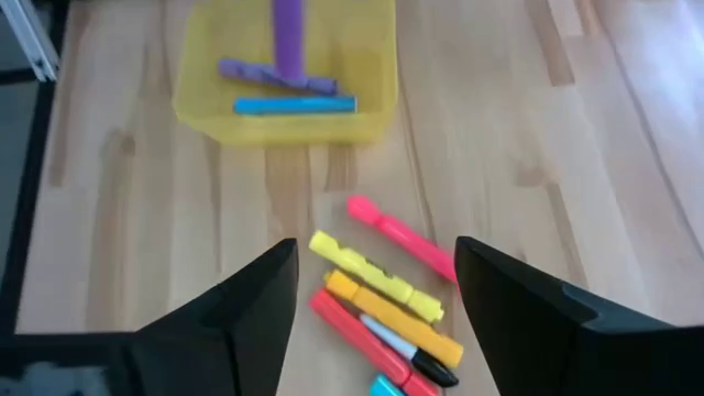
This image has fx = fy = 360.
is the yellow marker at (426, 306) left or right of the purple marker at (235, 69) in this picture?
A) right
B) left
A) right
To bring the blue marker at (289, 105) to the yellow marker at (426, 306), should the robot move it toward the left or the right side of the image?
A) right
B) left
A) right
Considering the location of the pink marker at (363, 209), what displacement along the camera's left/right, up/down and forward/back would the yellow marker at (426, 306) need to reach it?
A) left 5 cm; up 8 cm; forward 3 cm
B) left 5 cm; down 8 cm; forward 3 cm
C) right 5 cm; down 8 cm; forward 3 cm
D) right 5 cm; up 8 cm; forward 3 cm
A) left 5 cm; up 8 cm; forward 3 cm
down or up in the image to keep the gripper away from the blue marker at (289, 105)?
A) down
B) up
A) down
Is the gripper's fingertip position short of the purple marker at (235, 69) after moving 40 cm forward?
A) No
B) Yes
A) No
